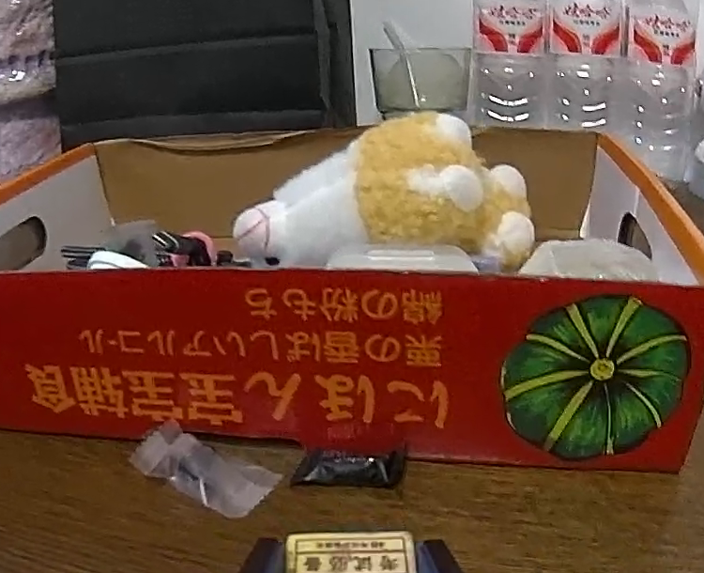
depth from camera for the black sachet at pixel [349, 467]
8.6 inches.
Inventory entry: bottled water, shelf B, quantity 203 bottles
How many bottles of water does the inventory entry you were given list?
The entry lists 203 bottles.
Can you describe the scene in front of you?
An open cardboard box holding a plush toy and various small items sits on a wooden table, with its printed side upside down. Two small wrapped packets lie in front of it. Behind it are a cup, some clear plastic bottles and a dark chair back or bag-like panel.
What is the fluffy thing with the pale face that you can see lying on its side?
It is a stuffed animal toy.
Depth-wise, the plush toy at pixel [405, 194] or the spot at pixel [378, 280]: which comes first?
The spot at pixel [378, 280].
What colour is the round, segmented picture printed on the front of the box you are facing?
It is green with yellowish lines.
